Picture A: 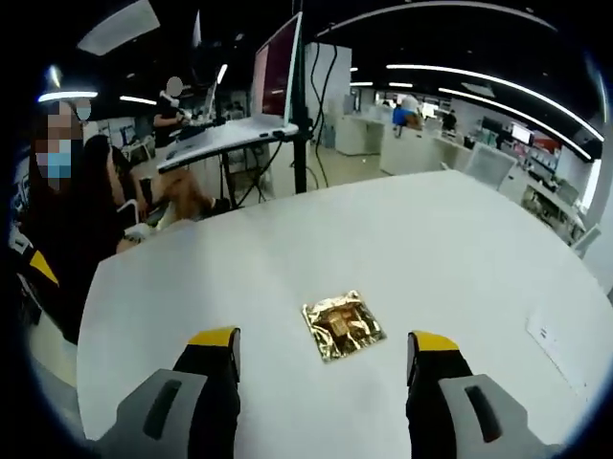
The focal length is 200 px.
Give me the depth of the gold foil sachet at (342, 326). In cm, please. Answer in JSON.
{"answer_cm": 17.9}
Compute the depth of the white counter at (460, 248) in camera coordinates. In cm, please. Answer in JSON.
{"answer_cm": 27.3}
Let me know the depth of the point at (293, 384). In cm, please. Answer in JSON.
{"answer_cm": 13.4}
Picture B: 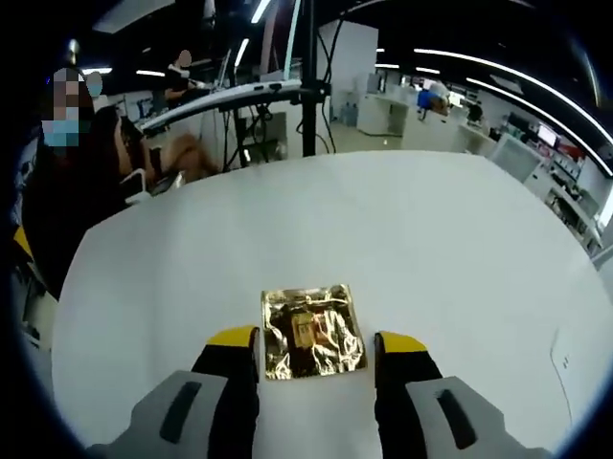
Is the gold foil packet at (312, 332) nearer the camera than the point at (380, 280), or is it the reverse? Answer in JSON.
{"answer": "gold foil packet at (312, 332)"}
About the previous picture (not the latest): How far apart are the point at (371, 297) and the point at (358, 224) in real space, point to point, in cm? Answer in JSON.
{"answer_cm": 14.2}
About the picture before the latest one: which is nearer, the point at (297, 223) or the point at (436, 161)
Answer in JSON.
{"answer": "point at (297, 223)"}
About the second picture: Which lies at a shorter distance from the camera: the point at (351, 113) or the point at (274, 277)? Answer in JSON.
{"answer": "point at (274, 277)"}
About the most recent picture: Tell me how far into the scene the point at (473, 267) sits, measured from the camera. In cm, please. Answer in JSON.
{"answer_cm": 16.6}
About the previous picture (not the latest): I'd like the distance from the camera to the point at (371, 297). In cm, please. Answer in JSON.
{"answer_cm": 20.9}
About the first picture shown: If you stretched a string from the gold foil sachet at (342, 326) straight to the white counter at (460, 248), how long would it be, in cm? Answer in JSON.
{"answer_cm": 23.9}
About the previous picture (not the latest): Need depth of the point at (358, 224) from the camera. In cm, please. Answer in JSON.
{"answer_cm": 32.1}
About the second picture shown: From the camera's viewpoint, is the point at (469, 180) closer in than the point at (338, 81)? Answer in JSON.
{"answer": true}
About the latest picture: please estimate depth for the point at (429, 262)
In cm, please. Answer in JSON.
{"answer_cm": 17.1}
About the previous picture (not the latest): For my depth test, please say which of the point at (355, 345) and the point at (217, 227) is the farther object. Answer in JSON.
{"answer": "point at (217, 227)"}
